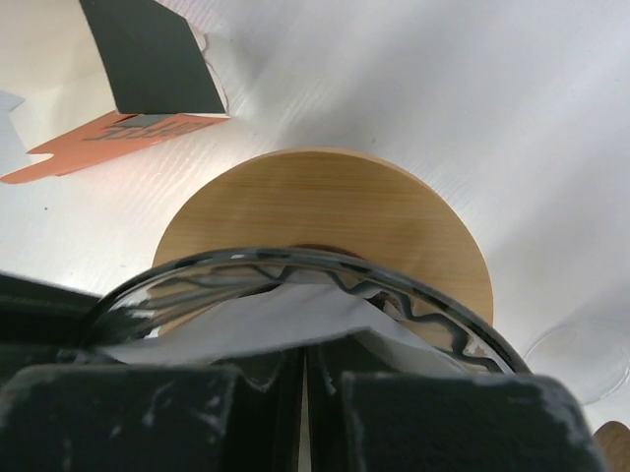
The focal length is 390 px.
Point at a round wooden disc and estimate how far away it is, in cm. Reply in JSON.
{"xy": [342, 199], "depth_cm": 11.5}
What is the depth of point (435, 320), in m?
0.105
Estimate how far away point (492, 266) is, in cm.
27.6
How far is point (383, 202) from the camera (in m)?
0.115
